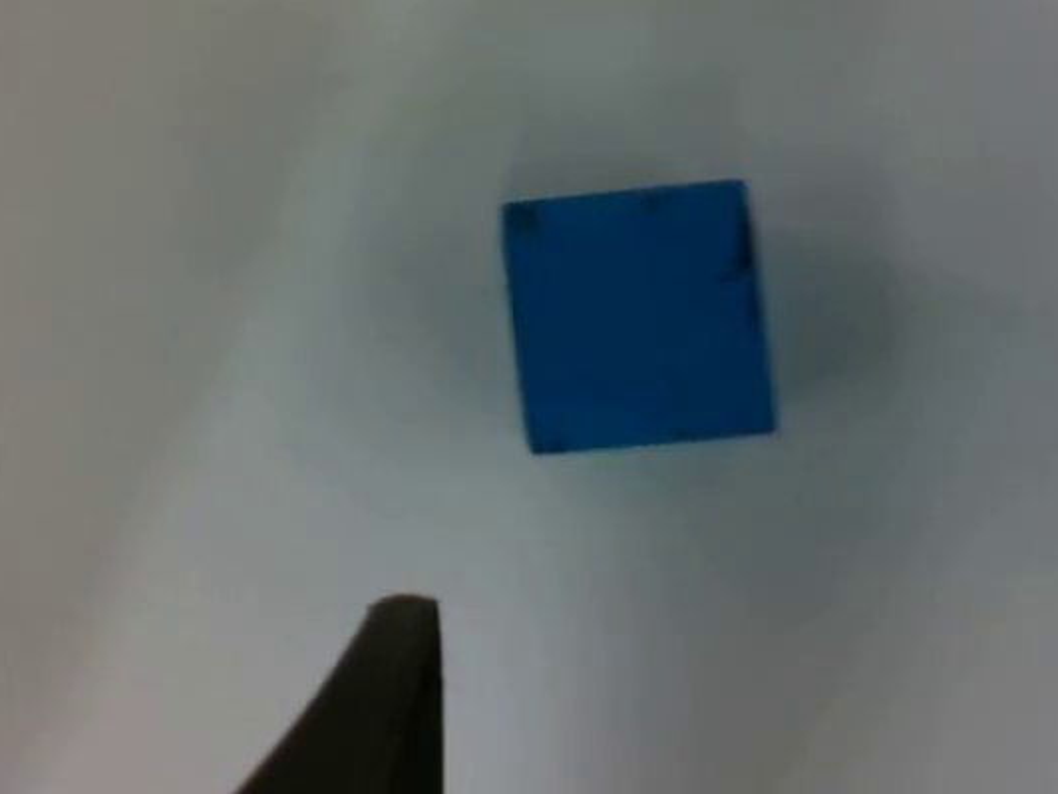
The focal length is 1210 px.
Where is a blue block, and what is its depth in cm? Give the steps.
Location: (637, 319)
Edge pixels: (624, 191), (651, 444)
Apparent size = sqrt((651 - 624)^2 + (444 - 191)^2) = 254 px
Real size ≈ 4.9 cm
Distance = focal length * real size / apparent size = 1210 * 4.9 / 254 = 23.3 cm
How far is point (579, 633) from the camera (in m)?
0.281
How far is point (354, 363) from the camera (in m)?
0.284
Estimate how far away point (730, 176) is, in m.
0.284
